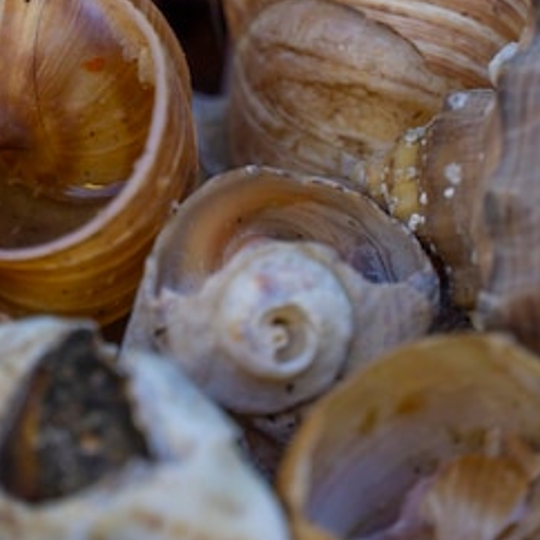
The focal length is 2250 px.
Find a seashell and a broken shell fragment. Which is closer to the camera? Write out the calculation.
Seashell: pixel (23, 123), depth ≈ 22.0 cm
Broken shell fragment: pixel (280, 288), depth ≈ 19.6 cm
Depths: 19.6 < 22.0
Closer to the camera: broken shell fragment
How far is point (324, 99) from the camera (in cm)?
23.0
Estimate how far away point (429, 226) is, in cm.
21.4
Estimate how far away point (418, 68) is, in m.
0.226
